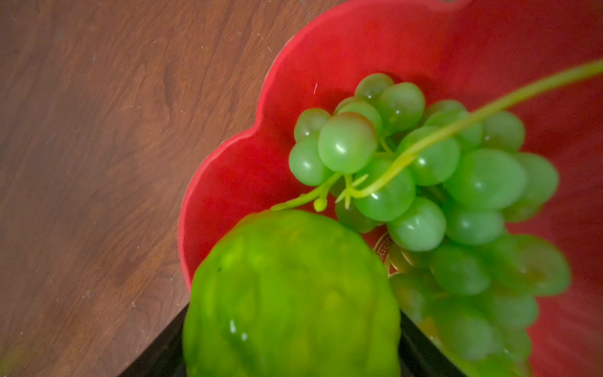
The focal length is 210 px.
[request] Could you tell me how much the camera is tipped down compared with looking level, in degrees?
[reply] 81
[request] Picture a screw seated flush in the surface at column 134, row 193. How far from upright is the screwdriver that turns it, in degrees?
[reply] 0
